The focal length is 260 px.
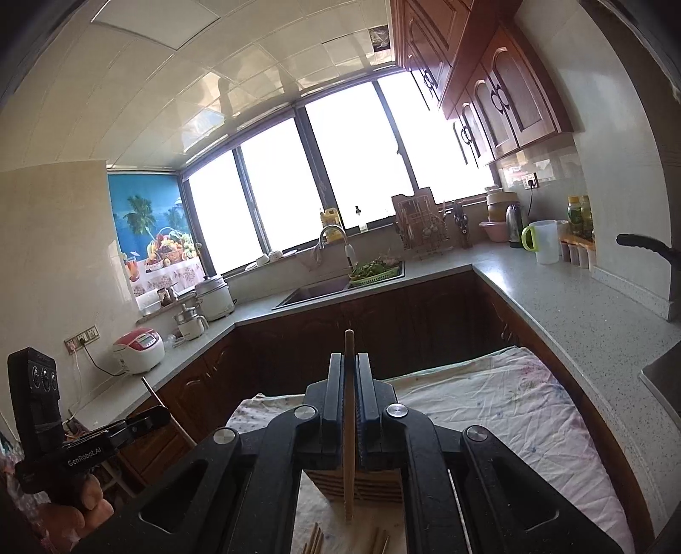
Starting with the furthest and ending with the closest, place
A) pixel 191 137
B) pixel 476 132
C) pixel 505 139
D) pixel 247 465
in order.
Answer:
pixel 191 137
pixel 476 132
pixel 505 139
pixel 247 465

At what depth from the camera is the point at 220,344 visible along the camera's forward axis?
4.611ft

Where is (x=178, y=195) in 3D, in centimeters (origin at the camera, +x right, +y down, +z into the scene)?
(-163.3, -94.8, 206.1)

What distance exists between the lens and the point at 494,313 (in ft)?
3.093

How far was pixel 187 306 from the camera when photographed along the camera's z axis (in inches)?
73.18

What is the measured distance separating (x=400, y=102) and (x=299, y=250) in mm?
1466

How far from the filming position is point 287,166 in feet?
6.443

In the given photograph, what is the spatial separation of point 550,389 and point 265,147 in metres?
2.399

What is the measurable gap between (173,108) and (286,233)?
54.93 inches

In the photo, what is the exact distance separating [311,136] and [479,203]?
54.46 inches

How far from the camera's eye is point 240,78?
1.160m

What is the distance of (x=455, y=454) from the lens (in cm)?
6.4

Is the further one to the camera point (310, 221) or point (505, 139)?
point (310, 221)

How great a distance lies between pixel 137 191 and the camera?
5.127 feet

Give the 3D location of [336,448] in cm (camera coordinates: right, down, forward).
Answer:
(-0.3, 4.6, 6.8)

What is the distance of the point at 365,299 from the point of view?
134.2 centimetres

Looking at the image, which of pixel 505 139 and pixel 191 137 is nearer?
pixel 505 139

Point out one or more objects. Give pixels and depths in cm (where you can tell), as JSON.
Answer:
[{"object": "wooden chopstick", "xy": [348, 422]}, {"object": "wooden holder", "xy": [374, 486], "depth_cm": 27.3}]
